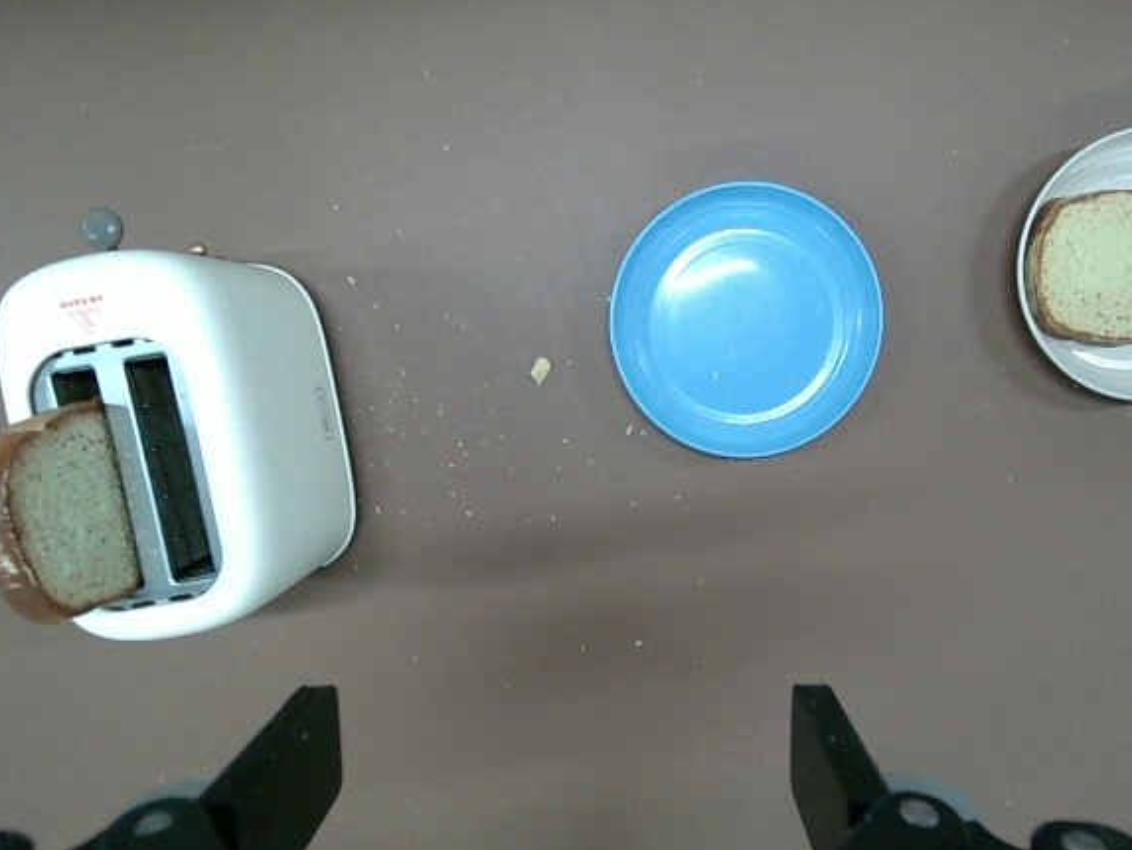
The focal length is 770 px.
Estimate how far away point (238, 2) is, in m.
0.557
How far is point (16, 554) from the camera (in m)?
0.361
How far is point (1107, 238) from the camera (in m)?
0.552
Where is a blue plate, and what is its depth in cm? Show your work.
Position in the image: (749, 299)
Edge pixels: (746, 182), (746, 457)
Size in the image = 457 - 182 = 275 px
True size ~ 20.0 cm
Depth = focal length * true size / size in the image = 770 * 20.0 / 275 = 56.0 cm
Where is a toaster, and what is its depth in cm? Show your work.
Position in the image: (204, 354)
Edge pixels: (139, 250), (217, 625)
Size in the image = sqrt((217 - 139)**2 + (625 - 250)**2) = 383 px
True size ~ 21.5 cm
Depth = focal length * true size / size in the image = 770 * 21.5 / 383 = 43.2 cm
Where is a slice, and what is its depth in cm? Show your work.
Position in the image: (1127, 259)
Edge pixels: (1125, 343), (1128, 191)
Size in the image = sqrt((1128 - 1125)**2 + (343 - 191)**2) = 152 px
True size ~ 11.0 cm
Depth = focal length * true size / size in the image = 770 * 11.0 / 152 = 55.7 cm
